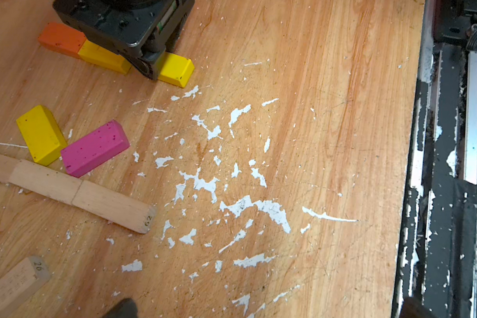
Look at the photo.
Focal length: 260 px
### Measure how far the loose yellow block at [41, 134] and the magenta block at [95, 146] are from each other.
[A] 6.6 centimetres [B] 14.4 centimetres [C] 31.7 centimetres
A

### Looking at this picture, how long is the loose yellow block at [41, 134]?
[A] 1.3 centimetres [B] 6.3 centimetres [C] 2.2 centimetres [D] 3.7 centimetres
B

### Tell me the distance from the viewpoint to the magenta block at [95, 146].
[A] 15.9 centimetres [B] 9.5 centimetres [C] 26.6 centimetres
C

